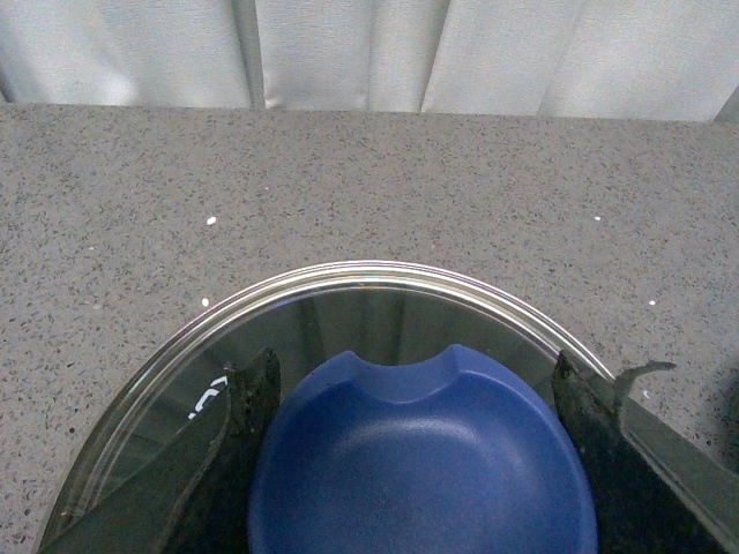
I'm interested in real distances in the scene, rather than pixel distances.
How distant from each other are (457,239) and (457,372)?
211 millimetres

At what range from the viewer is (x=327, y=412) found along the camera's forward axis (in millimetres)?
87

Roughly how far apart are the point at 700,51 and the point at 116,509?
0.446m

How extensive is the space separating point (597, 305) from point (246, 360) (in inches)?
8.29

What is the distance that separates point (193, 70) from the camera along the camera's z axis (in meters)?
0.325

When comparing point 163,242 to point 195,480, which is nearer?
point 195,480

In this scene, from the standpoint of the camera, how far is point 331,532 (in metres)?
0.080

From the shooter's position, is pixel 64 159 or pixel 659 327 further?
pixel 64 159

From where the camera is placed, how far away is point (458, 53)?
0.324m

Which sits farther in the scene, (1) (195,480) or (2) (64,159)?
(2) (64,159)

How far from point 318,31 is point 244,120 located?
86 millimetres

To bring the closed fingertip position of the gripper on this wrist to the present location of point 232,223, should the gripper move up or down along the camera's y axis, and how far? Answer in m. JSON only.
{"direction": "up", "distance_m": 0.056}

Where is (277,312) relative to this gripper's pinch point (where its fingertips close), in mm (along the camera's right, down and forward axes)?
(-41, -9, 52)

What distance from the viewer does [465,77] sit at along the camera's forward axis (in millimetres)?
343

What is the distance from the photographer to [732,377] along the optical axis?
0.819ft

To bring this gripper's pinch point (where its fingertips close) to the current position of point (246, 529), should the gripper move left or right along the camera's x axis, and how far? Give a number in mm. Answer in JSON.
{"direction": "left", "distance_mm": 32}

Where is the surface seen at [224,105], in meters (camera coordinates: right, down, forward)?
(-0.110, -0.137, 0.351)

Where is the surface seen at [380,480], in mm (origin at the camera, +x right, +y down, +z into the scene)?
(2, 36, 85)

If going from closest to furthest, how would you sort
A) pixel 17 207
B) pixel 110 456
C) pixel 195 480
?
pixel 195 480
pixel 110 456
pixel 17 207

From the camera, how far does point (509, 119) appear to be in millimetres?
373

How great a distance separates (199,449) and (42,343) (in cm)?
21.4

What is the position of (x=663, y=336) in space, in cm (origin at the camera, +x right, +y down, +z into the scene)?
(16.9, 3.0, 26.2)

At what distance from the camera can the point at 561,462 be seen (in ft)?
0.261

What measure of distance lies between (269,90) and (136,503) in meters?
0.333

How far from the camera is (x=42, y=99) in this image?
351 millimetres

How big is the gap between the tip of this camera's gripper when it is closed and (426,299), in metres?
0.059

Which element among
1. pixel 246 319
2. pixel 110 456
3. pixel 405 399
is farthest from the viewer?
pixel 246 319
